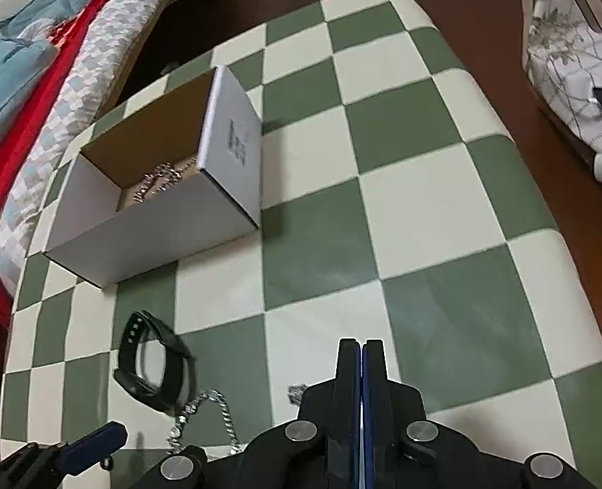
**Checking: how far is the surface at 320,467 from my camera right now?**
2.8 inches

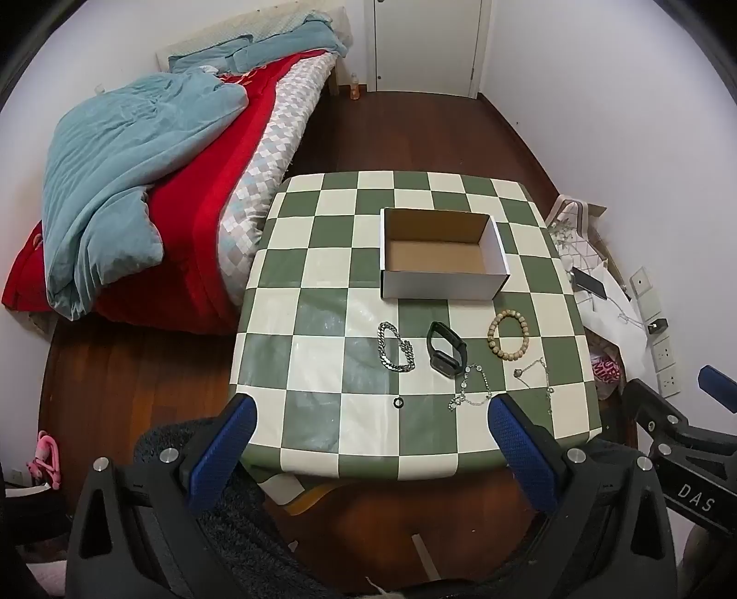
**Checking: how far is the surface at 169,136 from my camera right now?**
19.5 inches

